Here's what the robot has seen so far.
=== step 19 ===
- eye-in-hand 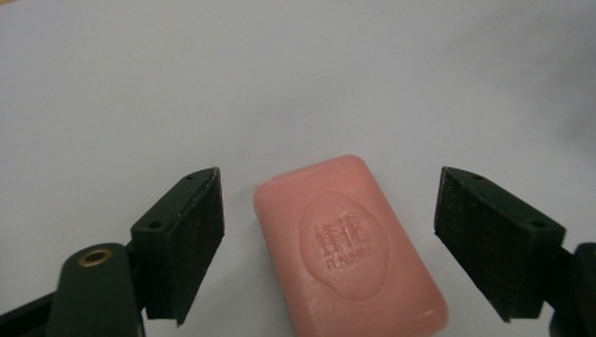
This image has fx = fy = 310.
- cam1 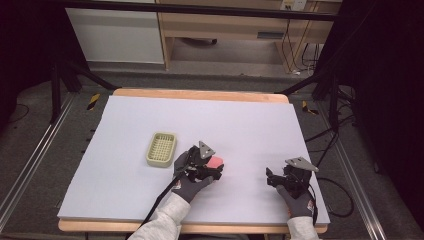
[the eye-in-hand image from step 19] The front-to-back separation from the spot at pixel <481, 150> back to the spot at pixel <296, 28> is 63 millimeters.
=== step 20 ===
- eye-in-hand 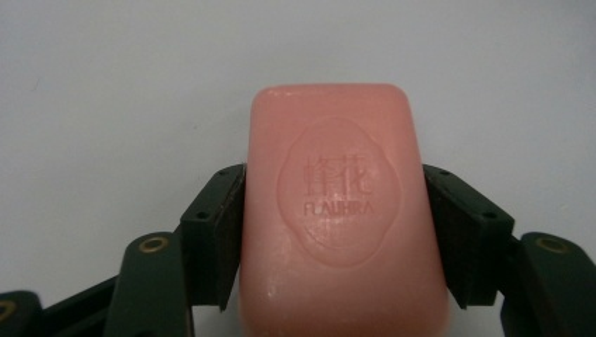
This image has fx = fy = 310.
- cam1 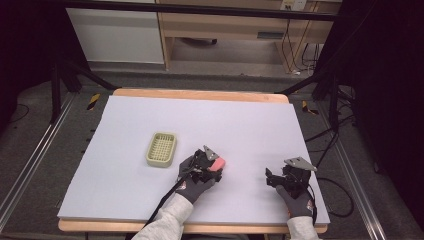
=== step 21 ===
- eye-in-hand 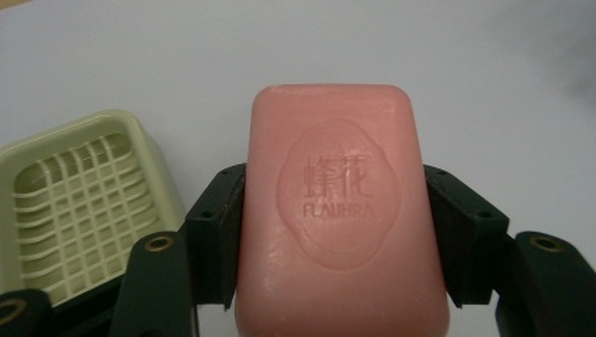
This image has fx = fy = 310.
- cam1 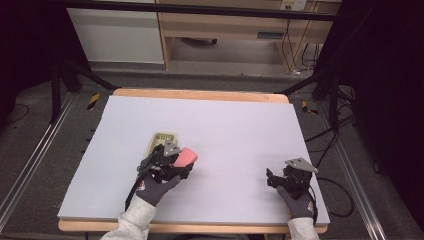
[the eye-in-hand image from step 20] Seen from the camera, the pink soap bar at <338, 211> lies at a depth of 71 millimeters.
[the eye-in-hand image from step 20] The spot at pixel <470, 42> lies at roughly 142 millimeters from the camera.
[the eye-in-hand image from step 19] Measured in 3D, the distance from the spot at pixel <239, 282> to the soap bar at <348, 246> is 53 millimeters.
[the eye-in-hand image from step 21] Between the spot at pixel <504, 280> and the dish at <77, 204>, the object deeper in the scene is the dish at <77, 204>.
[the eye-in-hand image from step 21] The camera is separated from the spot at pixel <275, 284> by 66 millimeters.
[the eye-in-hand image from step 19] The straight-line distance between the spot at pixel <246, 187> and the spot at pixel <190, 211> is 83 millimeters.
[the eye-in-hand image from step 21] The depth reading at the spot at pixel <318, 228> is 71 millimeters.
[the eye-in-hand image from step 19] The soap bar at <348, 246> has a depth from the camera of 112 millimeters.
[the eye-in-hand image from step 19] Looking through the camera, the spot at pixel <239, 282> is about 133 millimeters away.
